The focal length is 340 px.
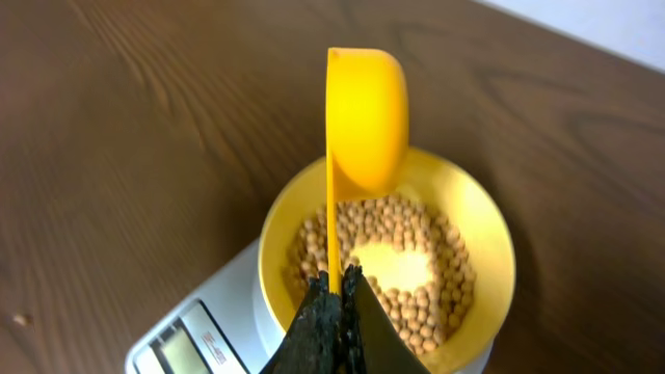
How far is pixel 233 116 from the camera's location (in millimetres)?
334

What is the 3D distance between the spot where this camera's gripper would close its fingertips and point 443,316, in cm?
9.5

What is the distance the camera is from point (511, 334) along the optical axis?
0.683 ft

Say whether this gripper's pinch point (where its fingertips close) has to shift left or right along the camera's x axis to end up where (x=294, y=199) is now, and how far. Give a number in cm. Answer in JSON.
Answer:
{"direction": "left", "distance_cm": 1.9}

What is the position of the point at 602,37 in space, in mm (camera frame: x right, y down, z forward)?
(263, -142, 322)

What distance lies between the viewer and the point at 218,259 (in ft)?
0.84

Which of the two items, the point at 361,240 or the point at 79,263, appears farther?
the point at 79,263

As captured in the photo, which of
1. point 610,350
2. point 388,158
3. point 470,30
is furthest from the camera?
point 470,30

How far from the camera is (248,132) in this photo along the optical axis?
0.32 meters

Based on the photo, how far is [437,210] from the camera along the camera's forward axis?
0.621 feet

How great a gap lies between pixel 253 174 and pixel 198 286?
101mm

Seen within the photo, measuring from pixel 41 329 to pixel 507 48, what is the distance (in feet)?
1.55

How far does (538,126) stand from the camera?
11.31 inches

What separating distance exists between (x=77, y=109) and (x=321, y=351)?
1.387ft

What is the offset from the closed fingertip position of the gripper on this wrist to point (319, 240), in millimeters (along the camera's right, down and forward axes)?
(-6, -3, 100)

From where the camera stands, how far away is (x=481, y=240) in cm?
16.3

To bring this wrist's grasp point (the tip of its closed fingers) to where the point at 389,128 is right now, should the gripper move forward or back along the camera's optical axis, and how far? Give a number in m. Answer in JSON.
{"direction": "forward", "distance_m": 0.025}

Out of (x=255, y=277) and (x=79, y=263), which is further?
(x=79, y=263)

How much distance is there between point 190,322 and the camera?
0.702 feet

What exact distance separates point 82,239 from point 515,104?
1.289ft

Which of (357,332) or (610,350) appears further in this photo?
(610,350)

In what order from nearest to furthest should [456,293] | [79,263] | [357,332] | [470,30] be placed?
[357,332]
[456,293]
[79,263]
[470,30]

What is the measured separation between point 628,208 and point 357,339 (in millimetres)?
276

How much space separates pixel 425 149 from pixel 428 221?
0.11 m

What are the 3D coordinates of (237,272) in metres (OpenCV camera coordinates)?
(-0.061, 0.058, 0.225)

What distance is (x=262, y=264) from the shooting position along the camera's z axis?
0.17 meters

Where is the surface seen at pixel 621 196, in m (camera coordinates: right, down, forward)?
(0.216, 0.008, 0.247)
